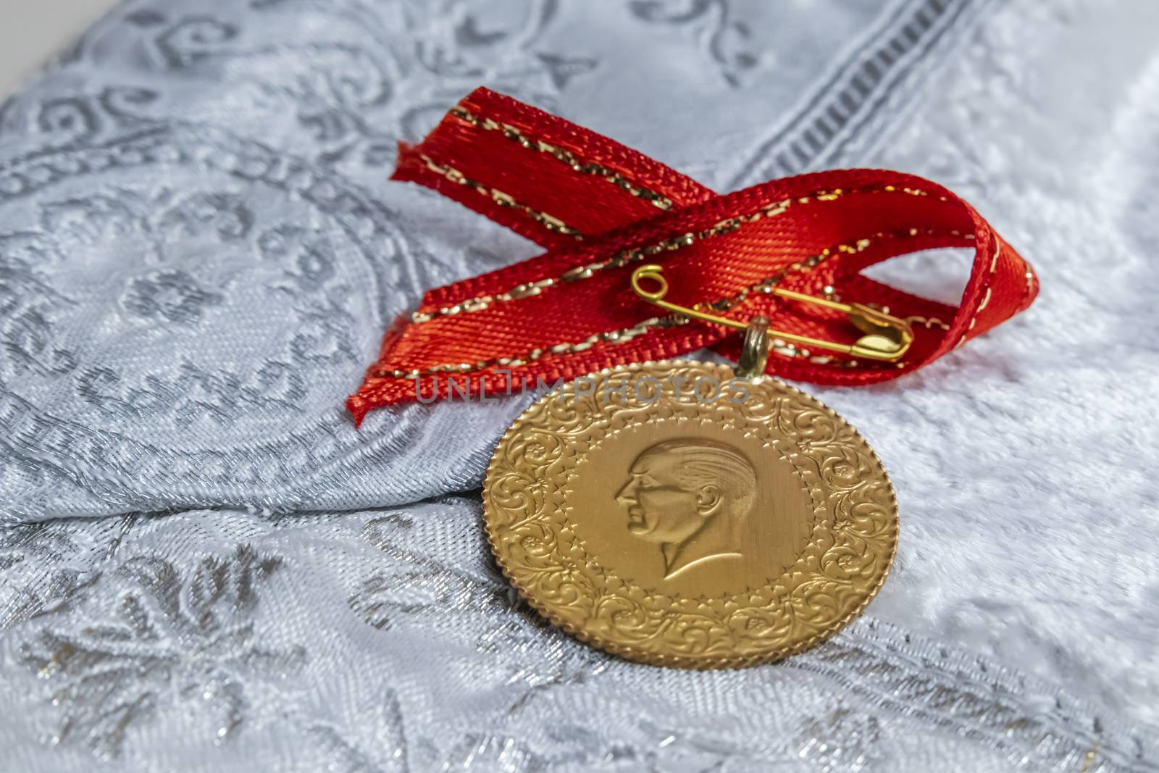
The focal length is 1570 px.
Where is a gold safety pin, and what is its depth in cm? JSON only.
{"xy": [861, 316], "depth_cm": 9.3}
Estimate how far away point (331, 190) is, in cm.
10.2
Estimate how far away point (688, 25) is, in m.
0.12
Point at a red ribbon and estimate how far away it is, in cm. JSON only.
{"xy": [689, 245], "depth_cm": 9.0}
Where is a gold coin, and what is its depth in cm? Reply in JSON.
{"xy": [689, 514], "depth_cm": 7.9}
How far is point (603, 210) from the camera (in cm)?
9.3
